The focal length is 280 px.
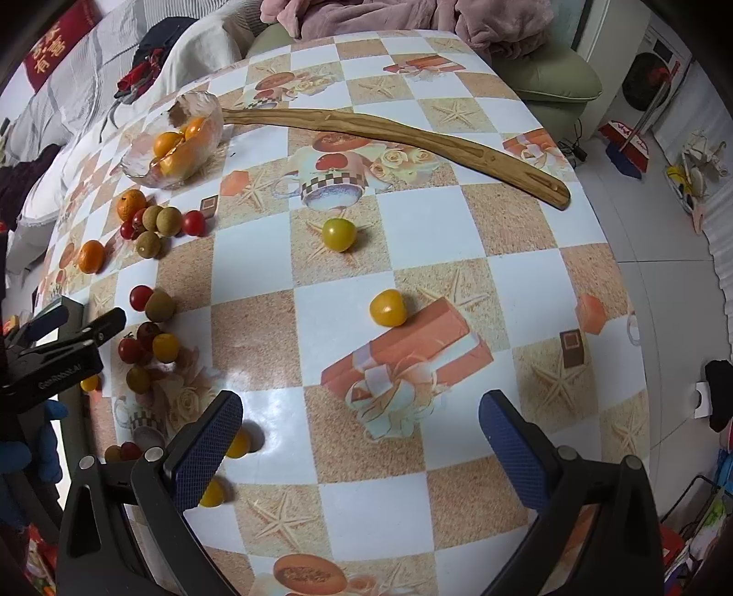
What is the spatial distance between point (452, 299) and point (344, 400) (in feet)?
0.30

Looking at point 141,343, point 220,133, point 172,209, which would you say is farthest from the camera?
point 220,133

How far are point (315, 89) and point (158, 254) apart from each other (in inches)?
9.73

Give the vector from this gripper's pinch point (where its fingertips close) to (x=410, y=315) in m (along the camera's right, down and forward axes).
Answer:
(0.030, -0.035, 0.044)

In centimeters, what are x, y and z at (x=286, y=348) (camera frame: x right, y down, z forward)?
(-4.7, 2.3, 17.5)

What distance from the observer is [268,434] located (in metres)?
0.16

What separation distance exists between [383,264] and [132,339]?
0.21m

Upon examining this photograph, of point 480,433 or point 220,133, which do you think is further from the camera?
point 220,133

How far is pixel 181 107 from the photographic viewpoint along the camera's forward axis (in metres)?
0.22

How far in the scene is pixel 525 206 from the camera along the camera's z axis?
18.4 cm

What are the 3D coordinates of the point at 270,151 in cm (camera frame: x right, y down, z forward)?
(-8.3, -15.0, 22.3)

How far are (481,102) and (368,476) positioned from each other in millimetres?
353

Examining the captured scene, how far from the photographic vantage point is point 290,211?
0.661ft

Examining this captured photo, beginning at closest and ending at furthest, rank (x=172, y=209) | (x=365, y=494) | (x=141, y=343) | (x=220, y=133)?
1. (x=365, y=494)
2. (x=141, y=343)
3. (x=172, y=209)
4. (x=220, y=133)

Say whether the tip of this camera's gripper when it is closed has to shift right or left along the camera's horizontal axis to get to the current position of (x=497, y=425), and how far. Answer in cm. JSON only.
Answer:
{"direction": "right", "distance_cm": 5.0}

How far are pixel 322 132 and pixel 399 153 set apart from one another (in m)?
0.08

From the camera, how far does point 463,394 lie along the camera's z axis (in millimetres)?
157

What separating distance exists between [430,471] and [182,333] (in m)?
0.20

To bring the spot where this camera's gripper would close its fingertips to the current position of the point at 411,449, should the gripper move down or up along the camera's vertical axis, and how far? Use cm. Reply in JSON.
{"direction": "down", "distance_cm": 4.5}

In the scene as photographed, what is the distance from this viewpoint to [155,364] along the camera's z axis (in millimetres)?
181

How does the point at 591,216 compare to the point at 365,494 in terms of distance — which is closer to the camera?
the point at 365,494

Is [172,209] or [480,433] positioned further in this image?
[172,209]

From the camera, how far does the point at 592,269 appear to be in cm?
16.4

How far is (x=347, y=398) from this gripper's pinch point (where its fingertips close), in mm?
38

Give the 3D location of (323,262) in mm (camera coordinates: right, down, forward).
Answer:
(-25, -34, 187)

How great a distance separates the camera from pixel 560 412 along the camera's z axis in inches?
5.68

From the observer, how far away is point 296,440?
0.523 feet
